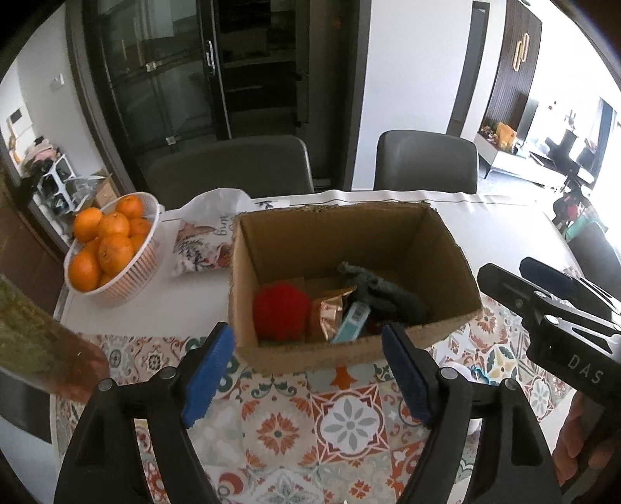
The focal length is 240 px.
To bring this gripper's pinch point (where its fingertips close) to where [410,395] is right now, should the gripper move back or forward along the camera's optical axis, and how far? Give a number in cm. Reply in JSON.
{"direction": "back", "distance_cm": 5.2}

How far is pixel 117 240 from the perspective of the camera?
289 mm

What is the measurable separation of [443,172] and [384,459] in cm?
66.4

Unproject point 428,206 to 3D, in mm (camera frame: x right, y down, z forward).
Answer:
(148, -71, 260)

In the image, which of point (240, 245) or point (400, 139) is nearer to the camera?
point (240, 245)

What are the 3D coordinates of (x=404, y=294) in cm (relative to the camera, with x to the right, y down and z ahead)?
(11.5, 3.6, 26.6)

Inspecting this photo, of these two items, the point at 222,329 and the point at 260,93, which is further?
the point at 260,93

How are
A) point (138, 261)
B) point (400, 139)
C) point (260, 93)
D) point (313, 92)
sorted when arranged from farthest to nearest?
point (260, 93) → point (313, 92) → point (400, 139) → point (138, 261)

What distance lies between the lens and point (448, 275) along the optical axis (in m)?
0.240

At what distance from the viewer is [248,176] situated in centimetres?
47.0

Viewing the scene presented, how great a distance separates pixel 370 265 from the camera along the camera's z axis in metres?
0.353

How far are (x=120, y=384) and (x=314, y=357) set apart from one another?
1.096 ft

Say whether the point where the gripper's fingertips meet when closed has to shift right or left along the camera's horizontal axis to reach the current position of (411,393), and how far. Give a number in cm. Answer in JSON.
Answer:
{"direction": "right", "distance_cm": 4.1}

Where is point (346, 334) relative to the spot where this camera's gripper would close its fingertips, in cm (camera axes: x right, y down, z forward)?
(4.5, 4.7, 13.5)

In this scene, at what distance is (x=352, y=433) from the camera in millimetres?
243

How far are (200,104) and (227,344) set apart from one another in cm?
138.9

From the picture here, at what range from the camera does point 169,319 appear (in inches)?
13.02

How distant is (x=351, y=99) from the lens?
1.021 metres

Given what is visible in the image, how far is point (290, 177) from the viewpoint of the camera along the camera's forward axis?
481 millimetres

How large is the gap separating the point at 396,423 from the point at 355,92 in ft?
4.271

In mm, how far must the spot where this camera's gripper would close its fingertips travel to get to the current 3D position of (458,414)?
92

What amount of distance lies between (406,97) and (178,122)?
4.216 ft

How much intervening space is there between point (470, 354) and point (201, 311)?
17.01 inches

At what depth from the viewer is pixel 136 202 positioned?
0.393 m

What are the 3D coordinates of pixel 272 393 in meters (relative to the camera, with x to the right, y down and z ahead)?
(-0.046, 0.169, 0.276)

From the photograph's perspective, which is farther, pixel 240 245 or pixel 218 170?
pixel 218 170

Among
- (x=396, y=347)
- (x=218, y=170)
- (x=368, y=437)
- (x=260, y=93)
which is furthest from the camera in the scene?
(x=260, y=93)
